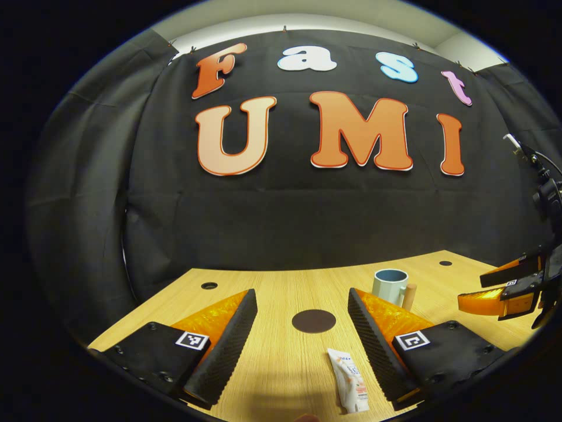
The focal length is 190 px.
point-to-point distance the coaster located at (313, 320)–the spot at pixel (366, 285): 8.9 inches
nearer to lens (the spot at pixel (278, 325) / the spot at pixel (225, 332)): The spot at pixel (225, 332)
depth at the coaster located at (313, 320): 13.0 inches
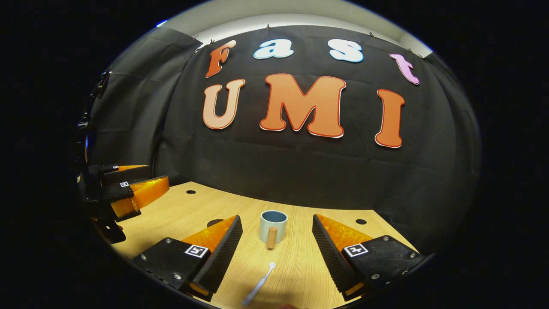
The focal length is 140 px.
point-to-point distance the spot at pixel (298, 88)–the spot at pixel (392, 153): 21.0 inches
nearer to lens (the cup located at (272, 227) / the worktop located at (180, 214)): The cup
depth at the spot at pixel (306, 173): 23.0 inches
